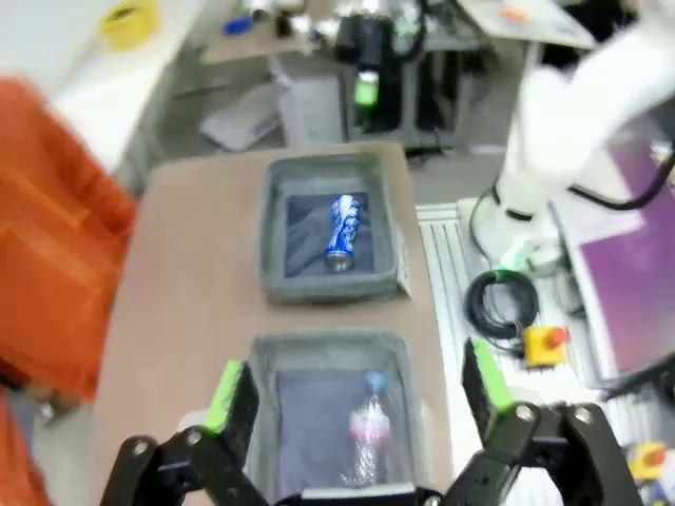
| distance camera to the can at x=340, y=227 (inches) | 26.1 |
| distance the spot at x=372, y=191 to the spot at x=440, y=26 (inches) | 46.6 |
| farther from lens, the spot at x=441, y=363 or the spot at x=422, y=477 | spot at x=441, y=363 |
| which farther the spot at x=69, y=239 or the spot at x=440, y=26 | spot at x=440, y=26 |
| the spot at x=380, y=391 camera depth (inches) | 21.5 |
| farther of the spot at x=372, y=191 and the spot at x=94, y=109 | spot at x=94, y=109 |
